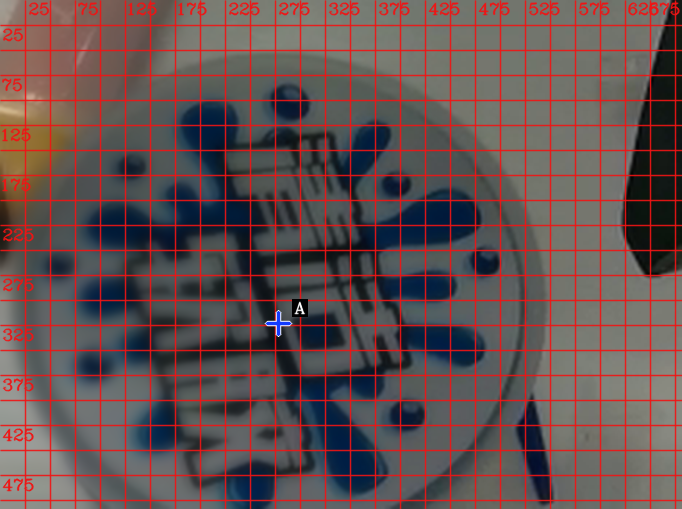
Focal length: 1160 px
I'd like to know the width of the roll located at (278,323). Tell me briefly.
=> Probably around 6.3 cm.
